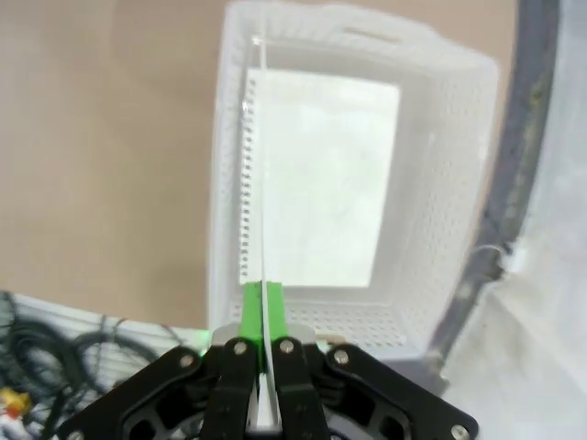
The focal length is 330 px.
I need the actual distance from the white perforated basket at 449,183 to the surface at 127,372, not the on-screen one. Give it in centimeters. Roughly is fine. 64 cm.
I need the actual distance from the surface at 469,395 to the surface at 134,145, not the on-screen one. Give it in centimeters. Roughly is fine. 179 cm.
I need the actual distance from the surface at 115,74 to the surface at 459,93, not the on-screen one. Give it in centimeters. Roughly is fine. 32 cm.
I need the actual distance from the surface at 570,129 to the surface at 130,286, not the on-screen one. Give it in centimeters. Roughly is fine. 155 cm.
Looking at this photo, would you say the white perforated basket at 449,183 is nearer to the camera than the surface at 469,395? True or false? True.
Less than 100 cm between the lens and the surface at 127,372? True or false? True.
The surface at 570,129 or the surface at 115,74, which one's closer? The surface at 115,74.
